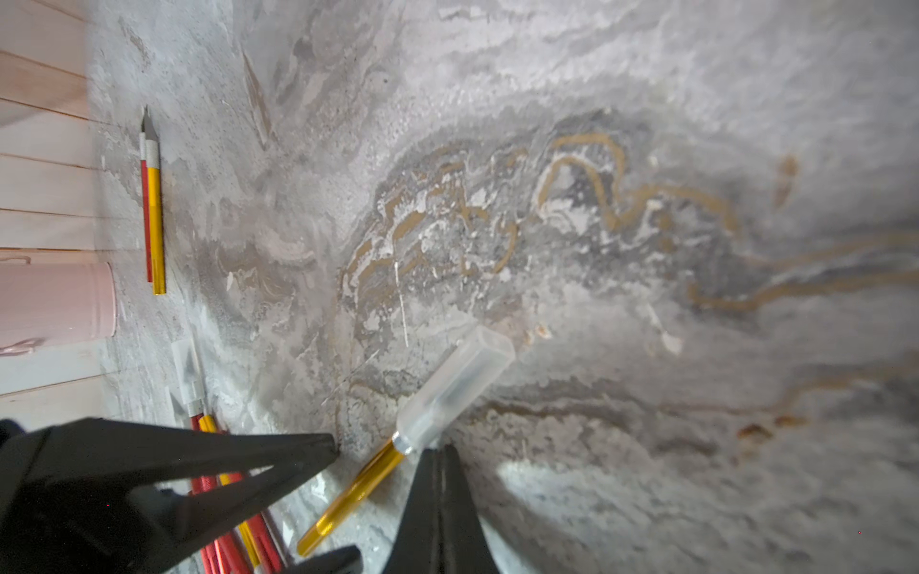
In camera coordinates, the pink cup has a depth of 371 mm.
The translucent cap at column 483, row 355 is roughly 13 mm across.
